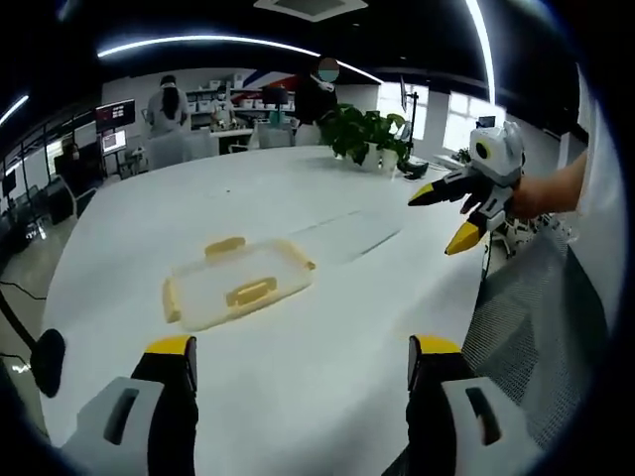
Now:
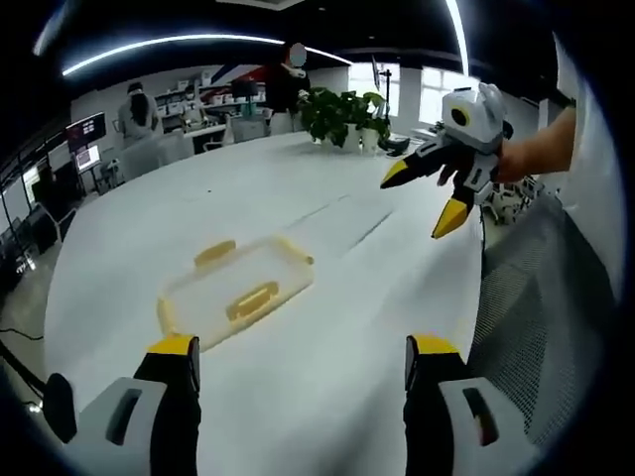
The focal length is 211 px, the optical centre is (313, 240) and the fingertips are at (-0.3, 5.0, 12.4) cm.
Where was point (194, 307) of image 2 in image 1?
[197, 291]
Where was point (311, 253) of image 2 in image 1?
[313, 259]
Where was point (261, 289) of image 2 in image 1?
[260, 282]
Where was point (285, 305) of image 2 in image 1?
[281, 301]
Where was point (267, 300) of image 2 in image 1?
[265, 294]
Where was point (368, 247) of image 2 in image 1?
[372, 260]
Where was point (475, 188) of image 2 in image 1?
[488, 215]
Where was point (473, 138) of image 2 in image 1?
[492, 170]
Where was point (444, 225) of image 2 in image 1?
[456, 243]
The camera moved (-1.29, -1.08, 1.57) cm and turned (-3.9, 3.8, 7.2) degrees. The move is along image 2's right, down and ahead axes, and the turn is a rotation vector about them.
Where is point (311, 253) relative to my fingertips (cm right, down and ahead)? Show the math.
In image 1: (313, 259)
Lens distortion: too large to triangulate
Estimated depth ≈ 28.9 cm
Right of the camera = (x - centre x) * depth / focal length = (311 - 313) * 28.9 / 211 = -0.3 cm
Down from the camera = (y - centre y) * depth / focal length = (253 - 240) * 28.9 / 211 = 1.8 cm
Offset = (right, down, depth) - fingertips = (-0.3, 1.8, 28.9) - (-0.3, 5.0, 12.4) = (0.0, -3.2, 16.5) cm
Between the fingers? no
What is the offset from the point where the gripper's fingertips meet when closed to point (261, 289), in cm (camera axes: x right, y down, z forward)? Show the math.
In image 1: (260, 282)
Lens distortion: small
With the camera's turn undone = (260, 282) rotated by (3.9, -3.8, -7.2) degrees = (251, 275)
Disparity in y = 275 - 289 = -14 px
Pixels from centre = 275 - 240 = 35 px
Depth = (focal length * move down - pixels from centre * move ahead) / disparity = (211 * (-1.08) - 35 * 1.57) / (-14) = (-227.88 - 54.95) / (-14) = -282.83 / (-14) = 20.2 cm
Right of the camera ≈ -5.2 cm
Down from the camera ≈ 4.8 cm
Offset = (right, down, depth) - fingertips = (-5.2, 4.8, 20.2) - (-0.3, 5.0, 12.4) = (-4.9, -0.2, 7.8) cm
Between the fingers? no
